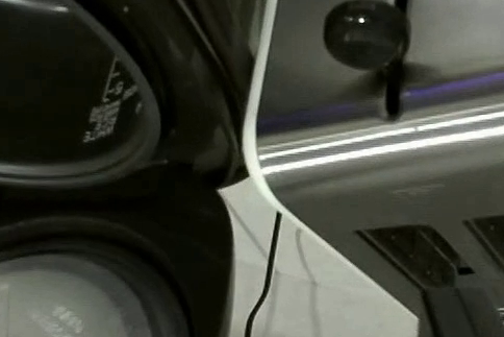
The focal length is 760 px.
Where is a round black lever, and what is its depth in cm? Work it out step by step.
Location: (366, 28)
Opposite edges: (324, 34), (409, 34)
Apparent span = 409 - 324 = 85 px
Physical span: about 3.2 cm
Distance from the camera = focal length * physical span / apparent span = 760 * 3.2 / 85 = 28.6 cm
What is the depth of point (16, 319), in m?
0.388
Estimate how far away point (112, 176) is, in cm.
38.9
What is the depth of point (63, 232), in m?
0.418
